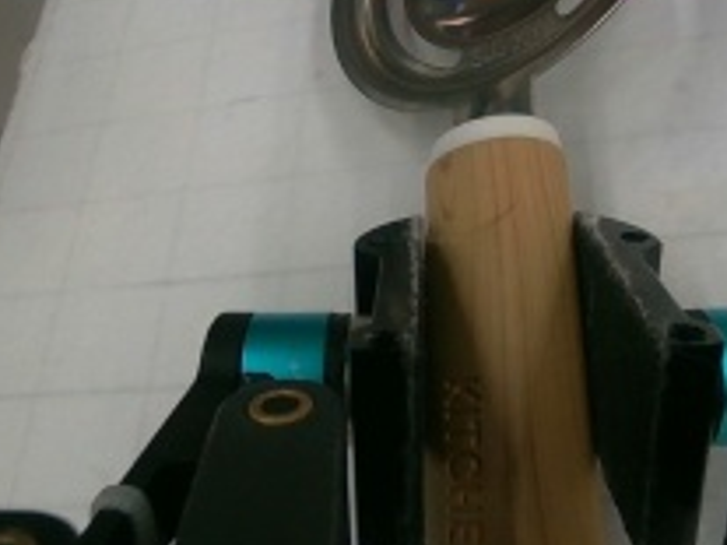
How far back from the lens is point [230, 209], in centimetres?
14.8 centimetres
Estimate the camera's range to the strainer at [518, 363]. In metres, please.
0.081 metres
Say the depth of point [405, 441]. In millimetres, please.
72 millimetres
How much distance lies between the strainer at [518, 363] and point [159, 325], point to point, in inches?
3.2 inches
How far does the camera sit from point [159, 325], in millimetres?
142 millimetres
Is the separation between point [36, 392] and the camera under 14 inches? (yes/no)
yes
